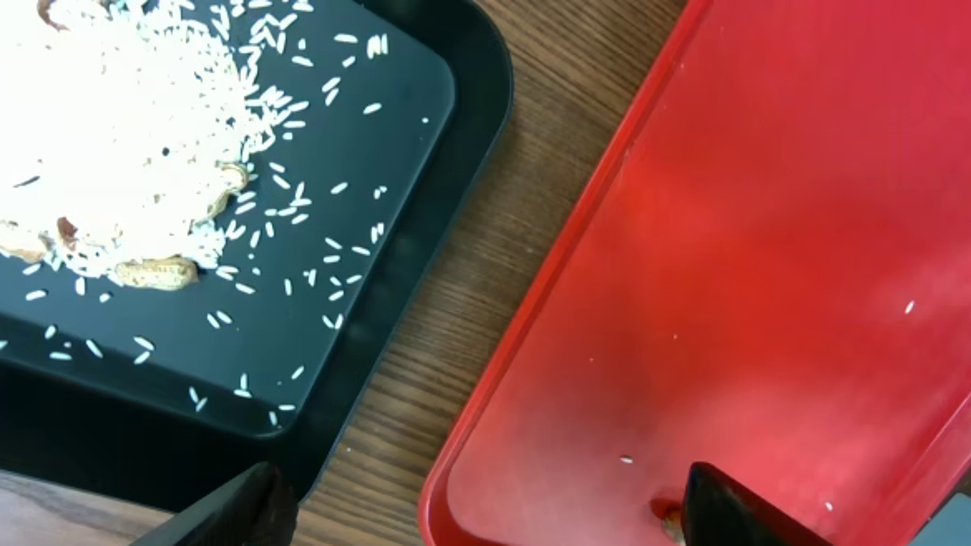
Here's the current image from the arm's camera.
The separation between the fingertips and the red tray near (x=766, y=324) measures 8.4 inches.
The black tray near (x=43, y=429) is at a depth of 6.9 inches.
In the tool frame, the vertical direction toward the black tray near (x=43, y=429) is down.
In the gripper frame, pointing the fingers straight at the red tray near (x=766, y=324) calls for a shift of 5.3 inches right and 2.1 inches down.
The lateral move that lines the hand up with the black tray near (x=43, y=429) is 5.8 inches left.
